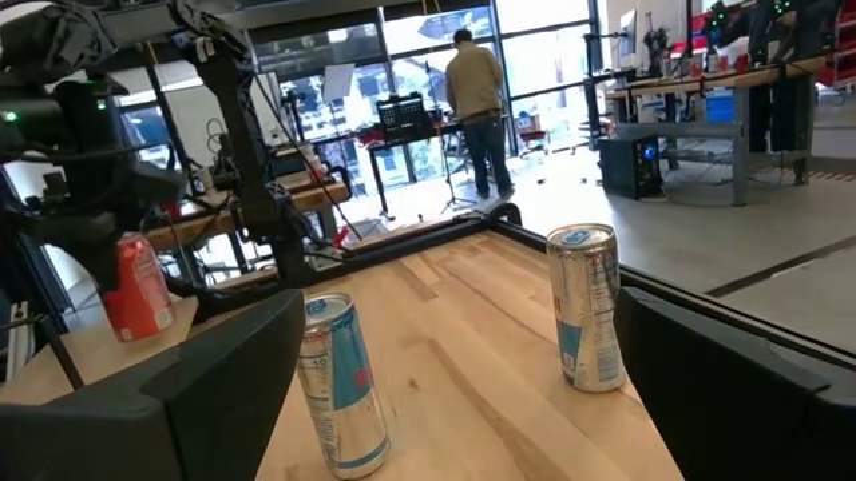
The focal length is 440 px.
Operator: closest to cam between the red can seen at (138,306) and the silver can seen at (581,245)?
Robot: The silver can is nearer.
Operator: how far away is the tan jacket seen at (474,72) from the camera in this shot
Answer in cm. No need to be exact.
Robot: Approximately 342 cm.
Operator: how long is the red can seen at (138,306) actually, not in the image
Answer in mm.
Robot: It's 114 mm long.
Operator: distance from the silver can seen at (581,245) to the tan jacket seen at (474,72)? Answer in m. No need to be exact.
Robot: About 3.38 m.
